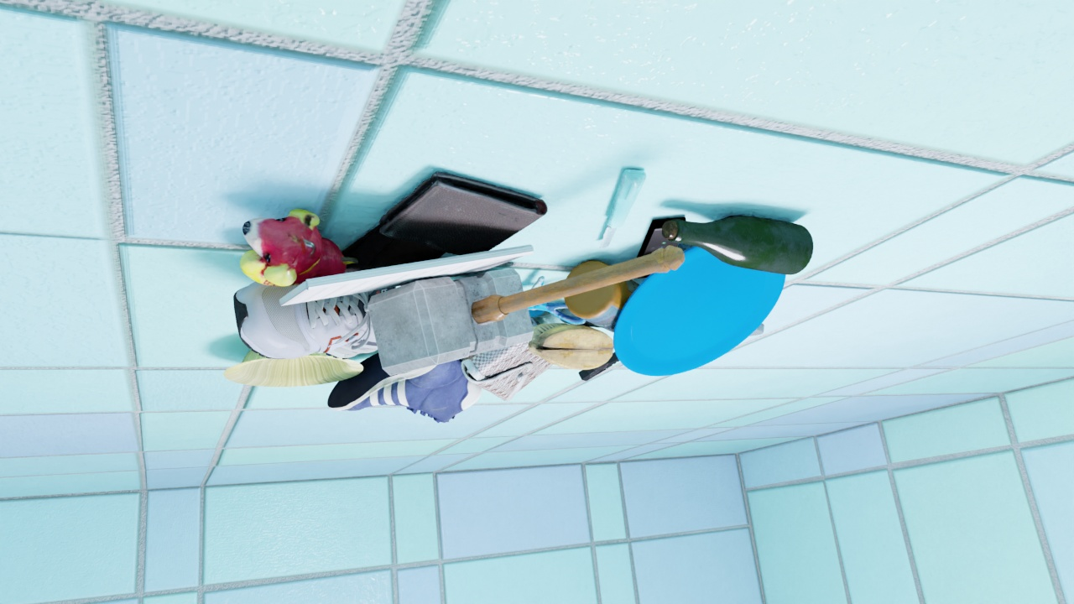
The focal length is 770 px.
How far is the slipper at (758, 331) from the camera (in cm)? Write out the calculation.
Edge pixels: (556, 315), (763, 332)
Physical size across the view ≈ 28.0 cm
Apparent size = sqrt((763 - 556)^2 + (332 - 315)^2) = 208 px
Distance = focal length * physical size / apparent size = 770 * 28.0 / 208 = 103.7 cm
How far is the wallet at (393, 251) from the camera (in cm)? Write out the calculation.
Edge pixels: (349, 265), (444, 251)
Physical size across the view ≈ 9.6 cm
Apparent size = sqrt((444 - 349)^2 + (265 - 251)^2) = 96 px
Distance = focal length * physical size / apparent size = 770 * 9.6 / 96 = 77.0 cm
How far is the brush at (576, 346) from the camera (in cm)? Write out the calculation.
Edge pixels: (529, 343), (613, 351)
Physical size across the view ≈ 11.4 cm
Apparent size = sqrt((613 - 529)^2 + (351 - 343)^2) = 84 px
Distance = focal length * physical size / apparent size = 770 * 11.4 / 84 = 104.5 cm
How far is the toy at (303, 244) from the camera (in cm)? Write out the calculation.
Edge pixels: (241, 269), (338, 246)
Physical size across the view ≈ 9.1 cm
Apparent size = sqrt((338 - 241)^2 + (269 - 246)^2) = 100 px
Distance = focal length * physical size / apparent size = 770 * 9.1 / 100 = 70.1 cm
